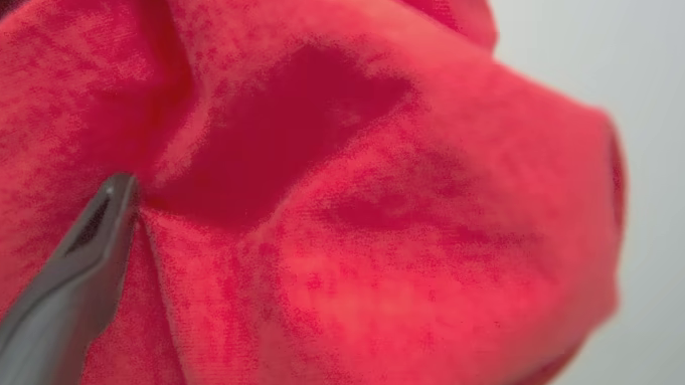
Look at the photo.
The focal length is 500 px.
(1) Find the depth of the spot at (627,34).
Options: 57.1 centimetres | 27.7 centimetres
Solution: 57.1 centimetres
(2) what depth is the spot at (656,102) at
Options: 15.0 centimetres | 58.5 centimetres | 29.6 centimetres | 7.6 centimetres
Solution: 58.5 centimetres
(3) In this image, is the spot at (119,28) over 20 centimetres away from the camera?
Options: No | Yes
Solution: No
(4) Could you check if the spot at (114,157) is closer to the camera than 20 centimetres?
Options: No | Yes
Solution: Yes
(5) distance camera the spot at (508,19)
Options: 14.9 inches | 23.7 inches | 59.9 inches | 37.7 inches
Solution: 23.7 inches
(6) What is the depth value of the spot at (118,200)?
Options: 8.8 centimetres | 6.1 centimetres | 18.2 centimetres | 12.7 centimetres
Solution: 8.8 centimetres
